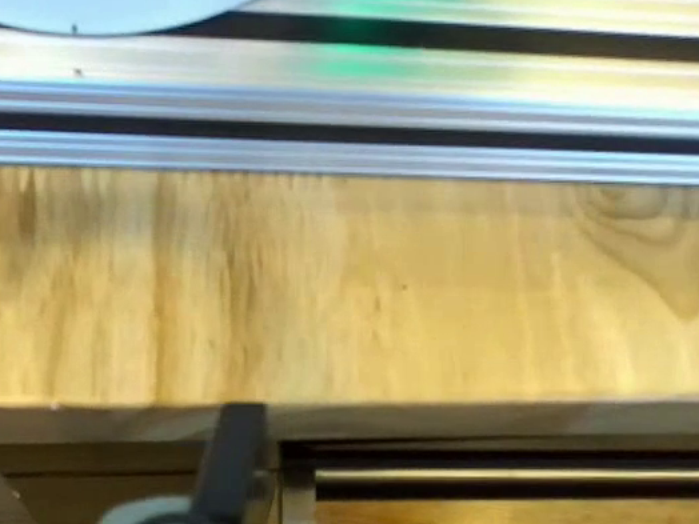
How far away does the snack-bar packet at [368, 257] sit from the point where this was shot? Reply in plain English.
I can't find the snack-bar packet in this picture.
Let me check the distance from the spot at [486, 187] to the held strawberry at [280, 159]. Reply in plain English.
I'd need a view that shows the held strawberry, and this one doesn't.
At which pixel can you see any rails, and how far away, in metres?
[284, 75], 0.240 metres
what is distance between the spot at [162, 262] and the spot at [627, 95]
Reply in plain English.
0.125 metres
distance the spot at [675, 158] and the spot at [395, 455]
Reply in plain English.
About 0.118 metres, straight-line.
Give me the range from the camera to the bench at [284, 290]. Reply in plain English.
Roughly 0.254 metres from the viewpoint.
